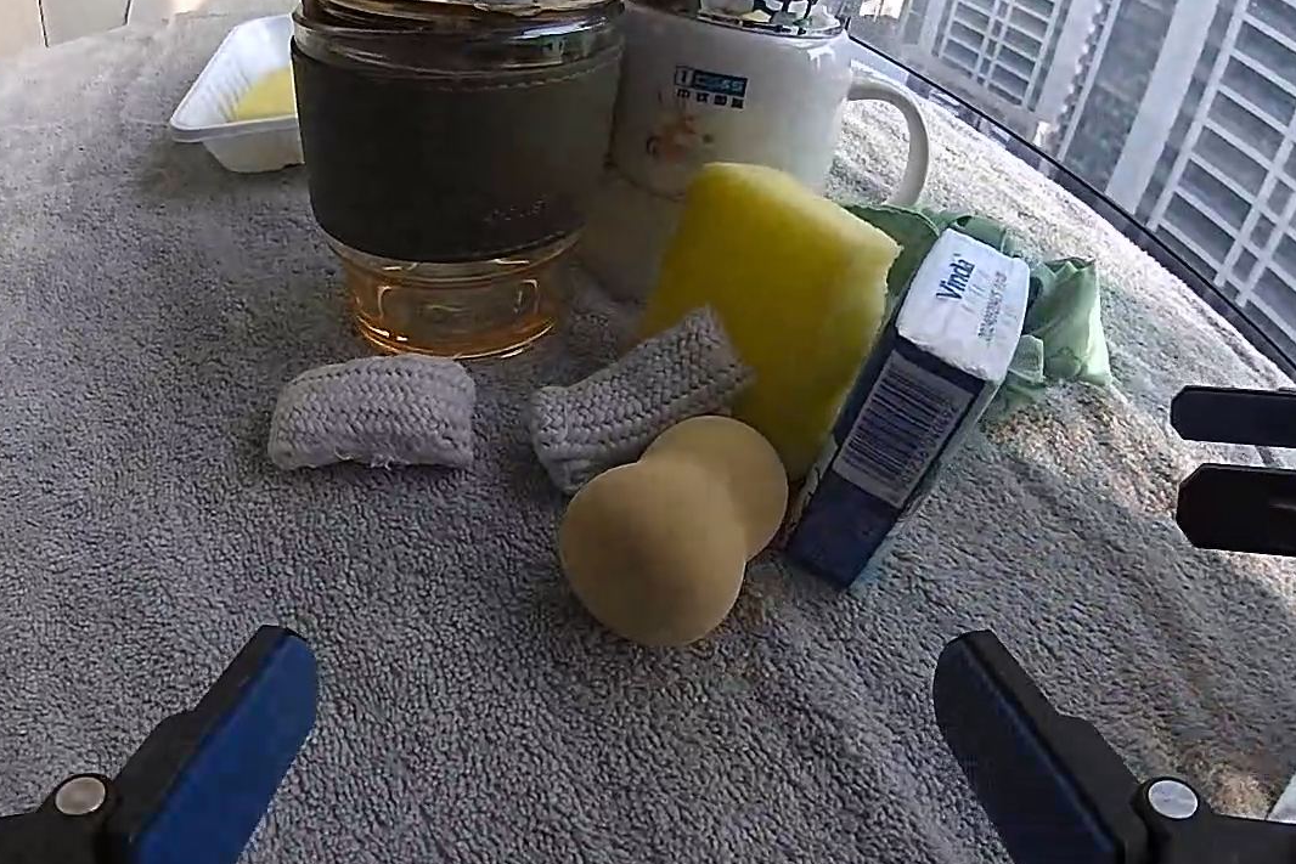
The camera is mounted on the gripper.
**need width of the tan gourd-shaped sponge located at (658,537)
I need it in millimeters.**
35 mm

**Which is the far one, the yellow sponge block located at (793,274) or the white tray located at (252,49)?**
the white tray

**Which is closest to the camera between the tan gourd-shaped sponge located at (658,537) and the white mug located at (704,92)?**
the tan gourd-shaped sponge

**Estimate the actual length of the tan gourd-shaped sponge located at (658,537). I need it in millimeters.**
52 mm

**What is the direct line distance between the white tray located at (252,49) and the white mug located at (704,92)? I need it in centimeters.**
31.5 cm

